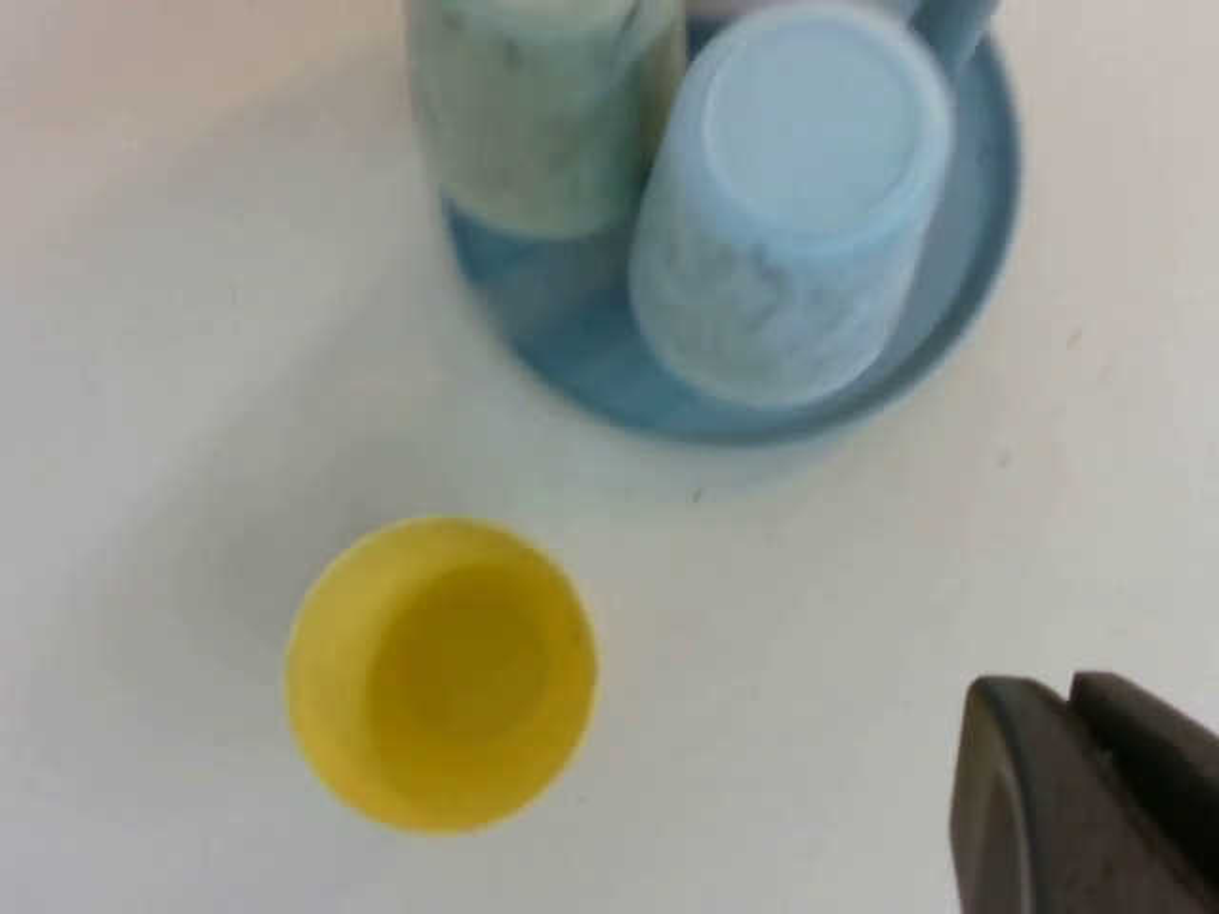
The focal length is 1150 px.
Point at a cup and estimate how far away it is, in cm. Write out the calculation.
Pixel: (797, 181)
Endpoints: (664, 141), (929, 222)
Span in pixels = √((929 − 664)² + (222 − 141)²) = 277 px
Real span ≈ 6.6 cm
Depth = focal length × real span ÷ span in pixels = 1150 × 6.6 ÷ 277 = 27.4 cm
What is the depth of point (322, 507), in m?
0.40
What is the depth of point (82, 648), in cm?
40.0
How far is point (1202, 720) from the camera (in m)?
0.39
